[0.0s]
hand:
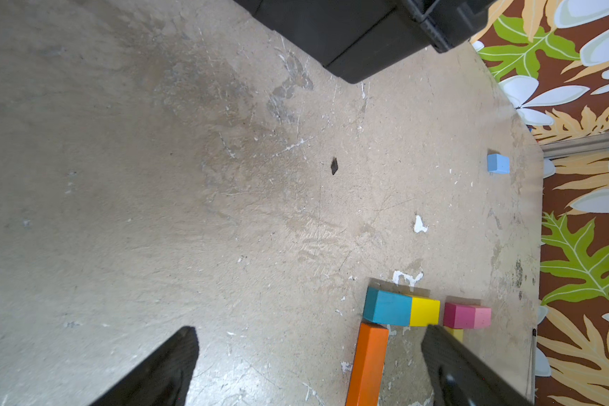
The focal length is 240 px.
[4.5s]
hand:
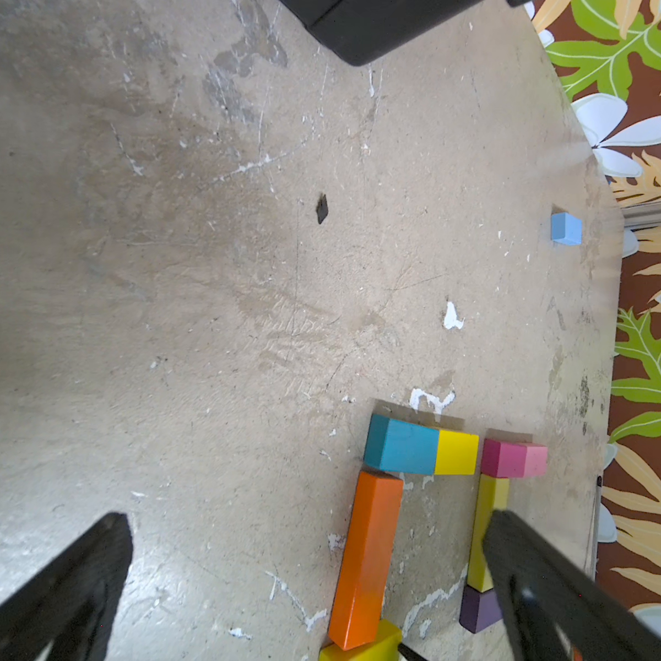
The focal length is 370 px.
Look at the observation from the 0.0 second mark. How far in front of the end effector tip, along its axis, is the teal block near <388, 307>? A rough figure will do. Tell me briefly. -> Close to 0.11 meters.
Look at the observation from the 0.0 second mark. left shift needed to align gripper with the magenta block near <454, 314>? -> no
